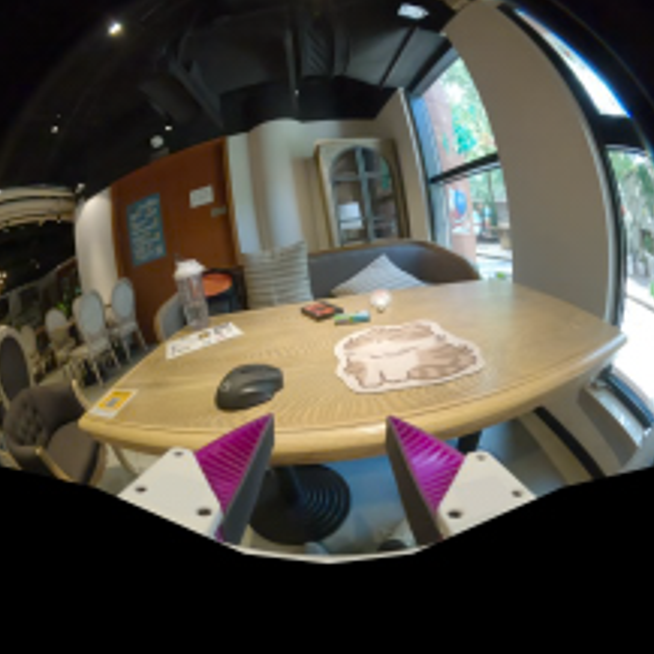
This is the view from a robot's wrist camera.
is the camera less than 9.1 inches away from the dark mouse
No.
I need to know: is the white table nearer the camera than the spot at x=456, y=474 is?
No white table in view.
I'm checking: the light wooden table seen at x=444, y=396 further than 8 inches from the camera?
Yes.
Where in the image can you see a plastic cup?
x=188, y=296
